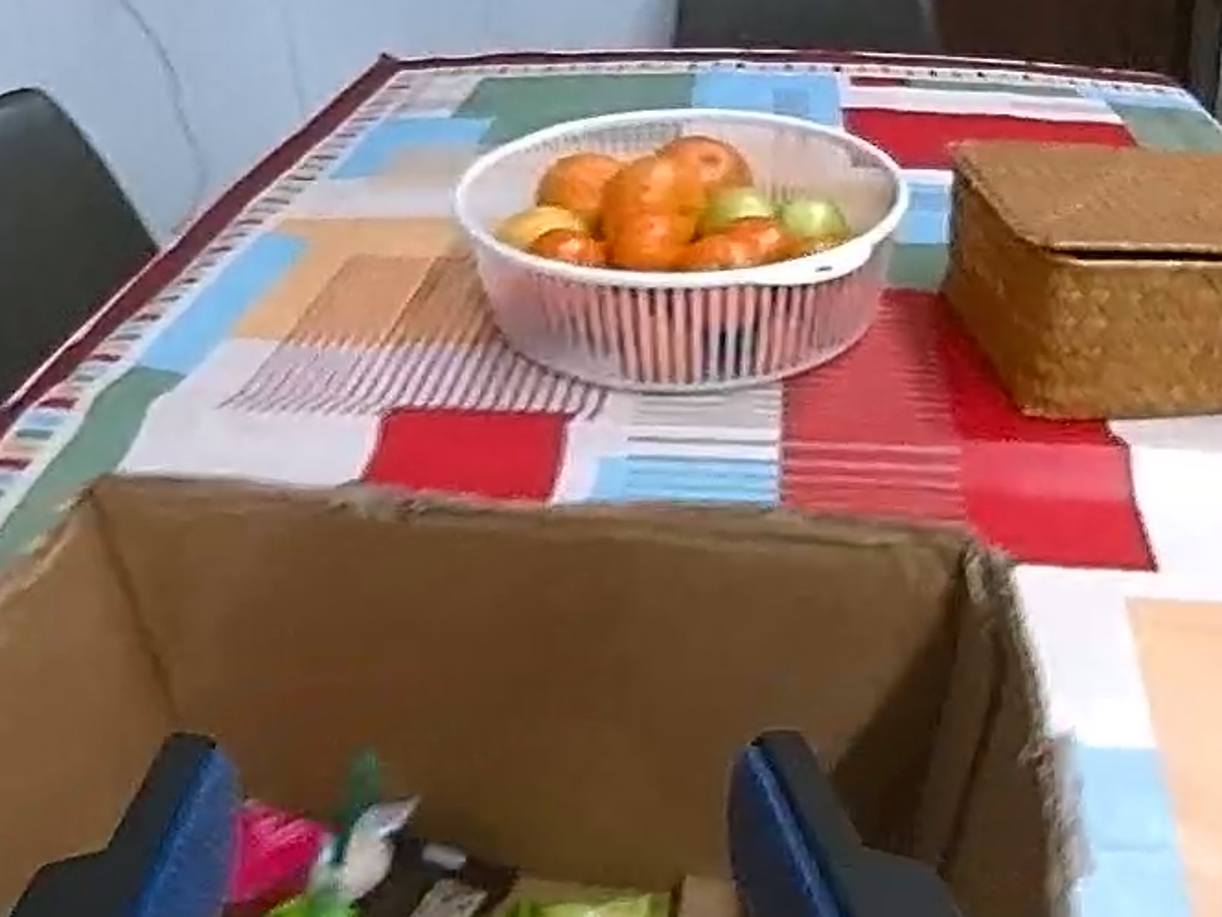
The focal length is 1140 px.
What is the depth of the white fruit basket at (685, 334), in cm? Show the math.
Real span: about 21.3 cm
Edges: (472, 250), (887, 250)
Apparent span = 887 - 472 = 415 px
Depth = focal length * real span / apparent span = 1140 * 21.3 / 415 = 58.5 cm
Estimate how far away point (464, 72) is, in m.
1.156
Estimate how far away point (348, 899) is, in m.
0.297
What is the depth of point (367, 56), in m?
2.047
